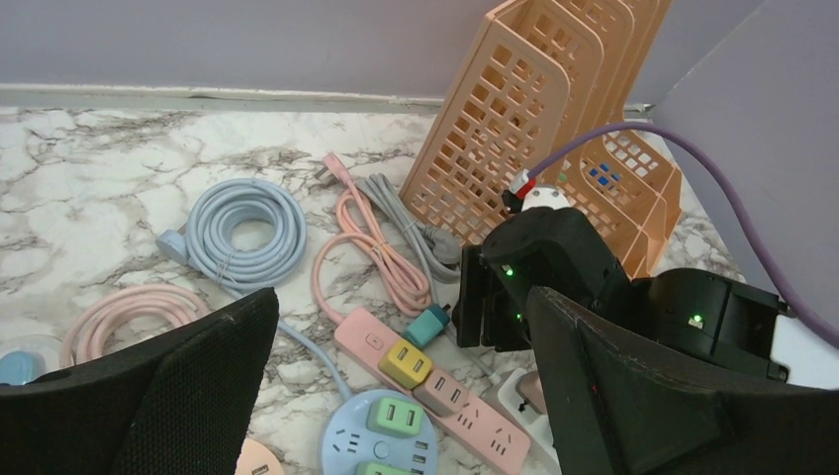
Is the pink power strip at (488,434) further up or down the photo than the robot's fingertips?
down

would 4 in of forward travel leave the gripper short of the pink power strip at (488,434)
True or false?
false

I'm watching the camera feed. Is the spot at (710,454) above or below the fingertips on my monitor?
below

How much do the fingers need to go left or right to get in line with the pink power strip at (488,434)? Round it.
right: 7 cm

